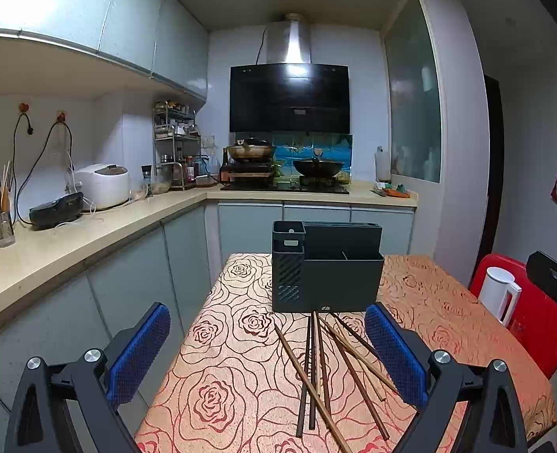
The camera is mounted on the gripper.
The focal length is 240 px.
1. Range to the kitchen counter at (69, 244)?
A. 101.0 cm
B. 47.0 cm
B
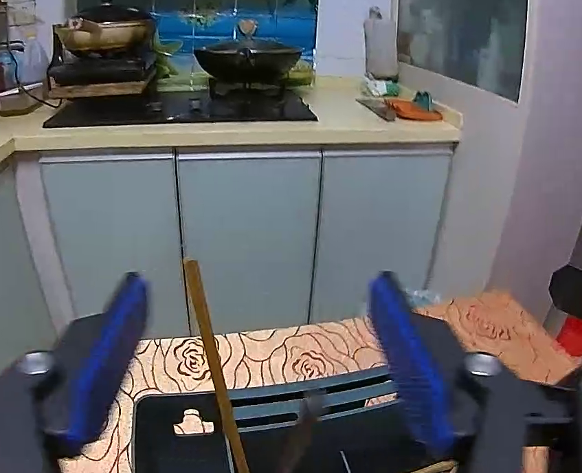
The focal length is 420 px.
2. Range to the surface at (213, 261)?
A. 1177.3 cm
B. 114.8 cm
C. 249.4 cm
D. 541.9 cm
B
